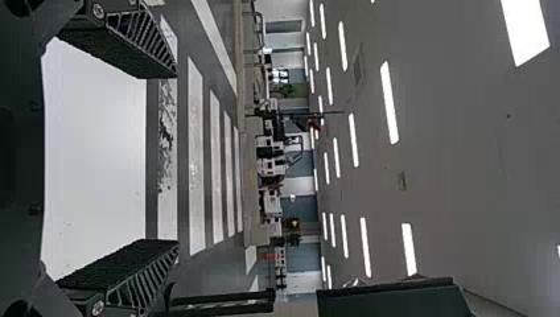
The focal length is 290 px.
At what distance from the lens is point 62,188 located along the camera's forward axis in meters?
0.391

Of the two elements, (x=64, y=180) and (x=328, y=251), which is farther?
(x=328, y=251)

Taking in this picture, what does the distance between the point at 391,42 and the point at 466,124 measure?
2.125 metres

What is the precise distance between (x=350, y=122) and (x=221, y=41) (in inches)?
135.41

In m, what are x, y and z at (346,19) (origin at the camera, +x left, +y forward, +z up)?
(-1.442, 6.623, 3.208)

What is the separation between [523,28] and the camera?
1.897m

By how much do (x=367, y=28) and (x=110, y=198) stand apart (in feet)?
18.329

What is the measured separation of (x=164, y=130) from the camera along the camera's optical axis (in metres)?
2.524

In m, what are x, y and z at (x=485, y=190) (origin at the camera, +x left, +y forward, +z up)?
(-1.687, 2.389, -0.283)

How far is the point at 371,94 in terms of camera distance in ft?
17.224

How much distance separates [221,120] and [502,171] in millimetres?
3917

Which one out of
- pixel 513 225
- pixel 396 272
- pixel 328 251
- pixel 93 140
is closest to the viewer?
pixel 93 140

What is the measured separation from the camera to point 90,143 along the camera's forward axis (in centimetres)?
45.4

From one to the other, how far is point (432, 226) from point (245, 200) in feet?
14.102

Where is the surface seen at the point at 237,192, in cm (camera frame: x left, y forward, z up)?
(96.6, 585.7, -71.3)

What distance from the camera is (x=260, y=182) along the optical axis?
31.962 ft

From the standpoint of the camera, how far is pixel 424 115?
3.346 m

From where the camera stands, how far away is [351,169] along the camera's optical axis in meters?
7.080

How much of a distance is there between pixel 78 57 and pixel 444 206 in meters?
3.363

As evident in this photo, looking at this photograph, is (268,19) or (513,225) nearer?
(513,225)

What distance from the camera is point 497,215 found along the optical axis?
2.269m

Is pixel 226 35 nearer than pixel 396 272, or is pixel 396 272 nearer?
pixel 396 272

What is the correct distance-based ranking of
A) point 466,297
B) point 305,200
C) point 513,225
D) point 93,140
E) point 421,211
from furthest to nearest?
point 305,200 > point 421,211 > point 466,297 > point 513,225 > point 93,140
